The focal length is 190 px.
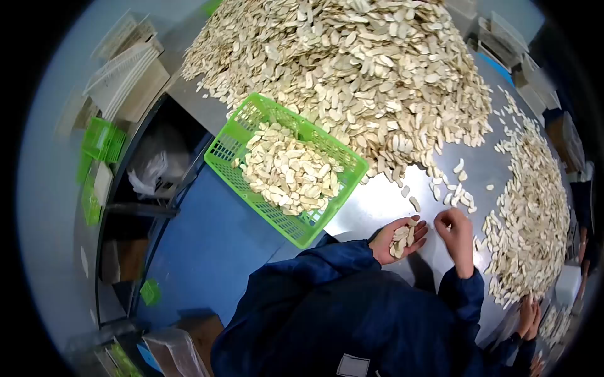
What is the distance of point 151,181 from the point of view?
2.846 ft

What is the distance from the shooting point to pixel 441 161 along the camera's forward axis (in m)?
0.435

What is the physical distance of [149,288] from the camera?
1247mm

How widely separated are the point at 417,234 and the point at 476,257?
24.3 cm

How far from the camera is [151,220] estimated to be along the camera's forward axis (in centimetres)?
115.6

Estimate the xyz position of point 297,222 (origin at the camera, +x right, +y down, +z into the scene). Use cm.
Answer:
(-3.5, 5.4, 46.5)

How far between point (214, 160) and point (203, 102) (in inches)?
12.66

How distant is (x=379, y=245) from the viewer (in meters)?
0.381

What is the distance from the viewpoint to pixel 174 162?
1077 millimetres

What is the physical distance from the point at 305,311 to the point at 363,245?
0.674 feet

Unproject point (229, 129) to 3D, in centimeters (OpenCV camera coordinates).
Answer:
(-21.0, -17.9, 43.8)

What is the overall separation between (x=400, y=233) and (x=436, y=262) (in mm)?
162

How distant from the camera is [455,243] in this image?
0.883 feet

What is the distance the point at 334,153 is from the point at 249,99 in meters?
0.258

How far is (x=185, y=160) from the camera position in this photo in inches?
48.12

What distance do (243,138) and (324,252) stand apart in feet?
1.202

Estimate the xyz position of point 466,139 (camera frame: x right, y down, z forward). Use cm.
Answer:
(46.5, -18.2, 42.7)

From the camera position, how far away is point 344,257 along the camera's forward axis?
14.31 inches
